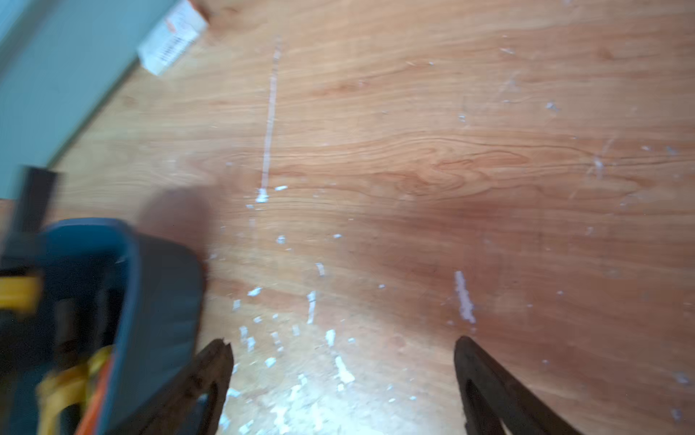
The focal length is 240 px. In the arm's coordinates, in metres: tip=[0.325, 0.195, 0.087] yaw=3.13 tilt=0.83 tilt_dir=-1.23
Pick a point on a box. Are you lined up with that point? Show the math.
Box: pixel (161, 285)
Going straight down, the gripper lands at: (380, 329)
Error right in the image ≈ -0.146 m
Error up in the image ≈ 0.024 m
Image right, in the arm's axes = (cos(yaw), sin(yaw)) = (cos(3.13), sin(3.13)) = (-1.000, 0.012)
Image up, in the arm's axes = (-sin(yaw), cos(yaw)) = (-0.012, -1.000)
Move = error right × image right + error up × image up = -0.146 × (-1.000, 0.012) + 0.024 × (-0.012, -1.000) = (0.146, -0.026) m
Goal = tip + move = (0.325, 0.195) + (0.146, -0.026) = (0.471, 0.169) m
Length of the move = √(0.146² + (-0.026)²) = 0.148 m
Lined up (within 0.02 m)? 0.148 ≥ 0.02, so no
